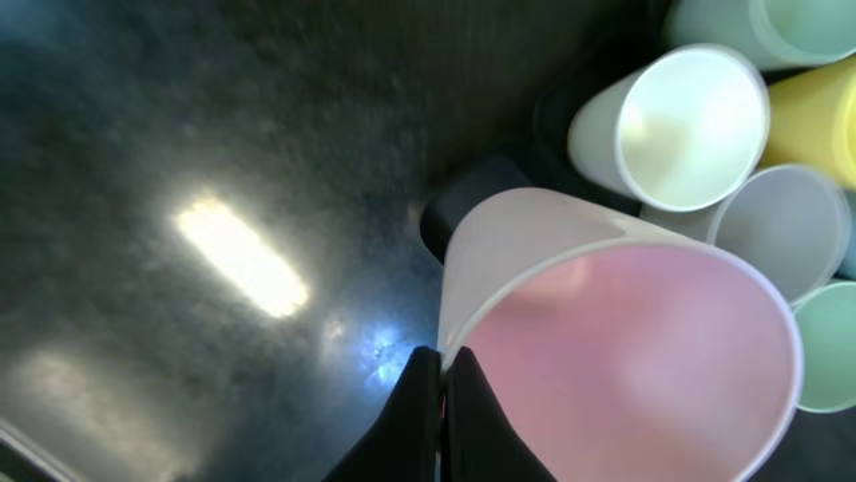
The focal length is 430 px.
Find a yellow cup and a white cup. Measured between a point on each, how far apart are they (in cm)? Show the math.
Yellow cup: at (812, 99), depth ≈ 22.8 cm
White cup: at (666, 134), depth ≈ 23.2 cm
Gap across the image ≈ 7.7 cm
Depth gap = 23.2 - 22.8 = 0.4 cm
Straight-line distance = sqrt(gap across the image^2 + depth gap^2) = sqrt(7.7^2 + 0.4^2) = 7.7 cm
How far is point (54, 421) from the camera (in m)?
0.29
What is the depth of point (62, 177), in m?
0.27
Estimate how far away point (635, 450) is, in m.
0.12
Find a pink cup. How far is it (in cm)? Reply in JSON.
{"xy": [625, 328], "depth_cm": 14.2}
